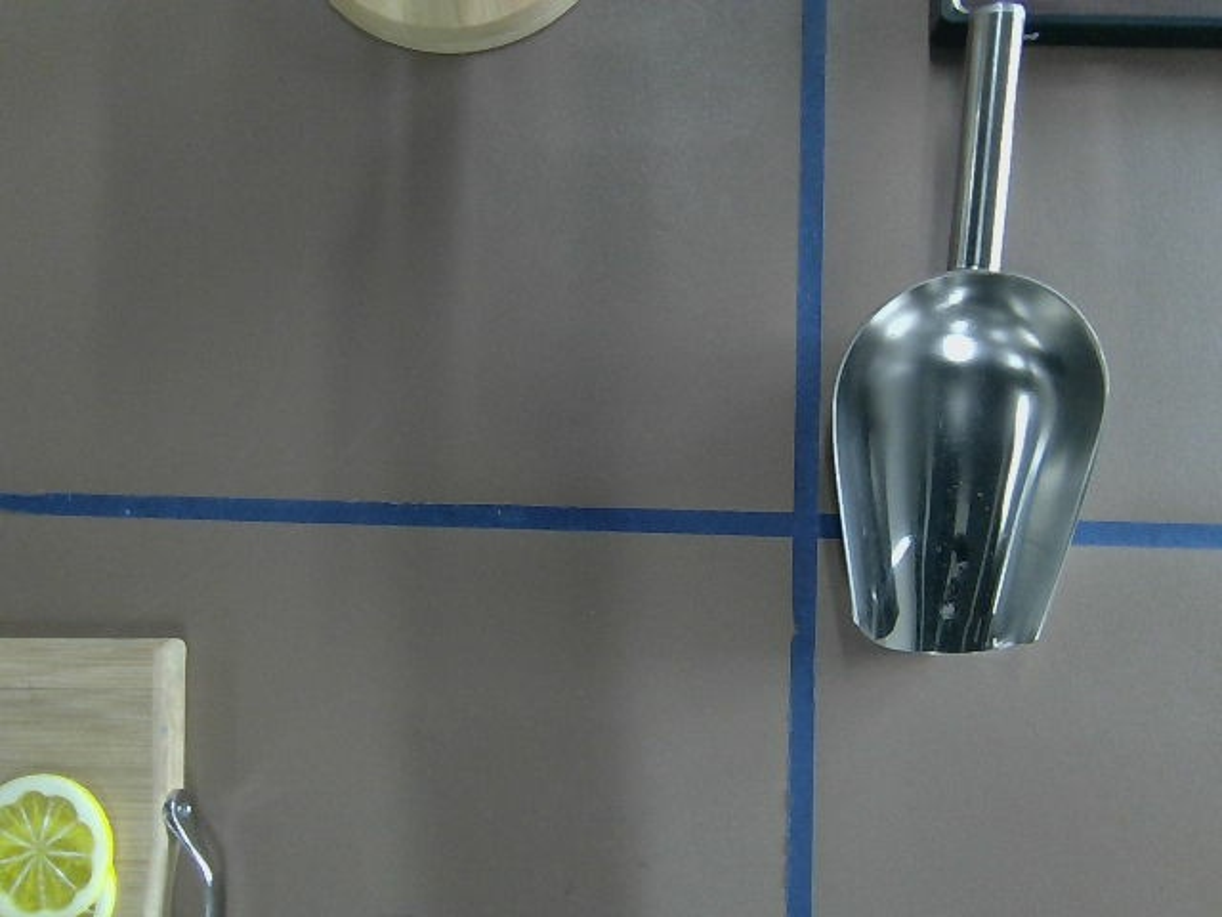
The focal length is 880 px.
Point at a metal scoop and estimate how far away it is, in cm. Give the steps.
Location: (965, 461)
Edges: (876, 311), (1101, 353)
Apparent span = sqrt((1101 - 876)^2 + (353 - 311)^2) = 229 px
Physical span: about 8.1 cm
Distance = focal length * physical span / apparent span = 880 * 8.1 / 229 = 31.1 cm
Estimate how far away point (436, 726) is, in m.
0.367
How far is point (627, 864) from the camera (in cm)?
35.9
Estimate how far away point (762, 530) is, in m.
0.364
